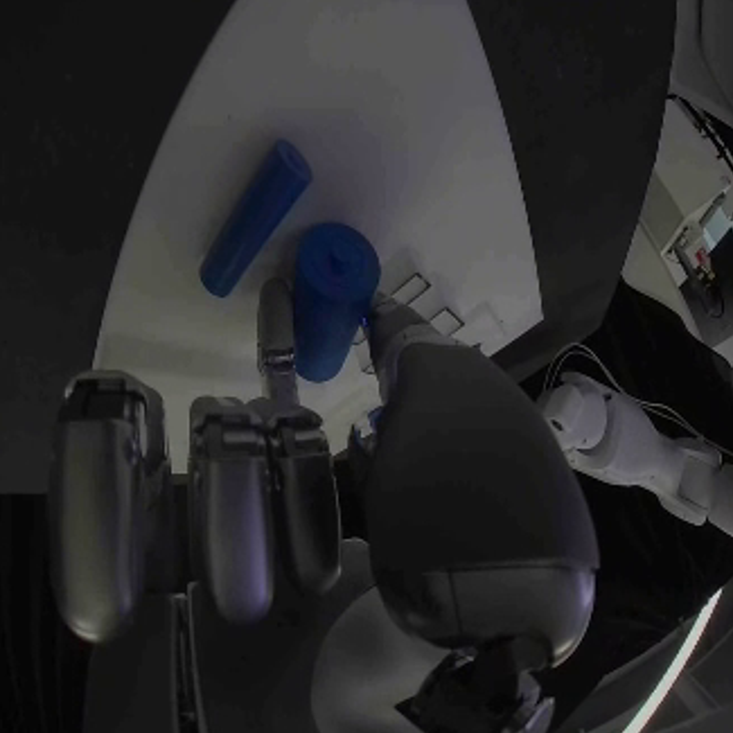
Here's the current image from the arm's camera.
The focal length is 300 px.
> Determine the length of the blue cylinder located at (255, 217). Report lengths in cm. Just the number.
5.0
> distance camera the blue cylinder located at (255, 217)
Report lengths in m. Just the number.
0.087
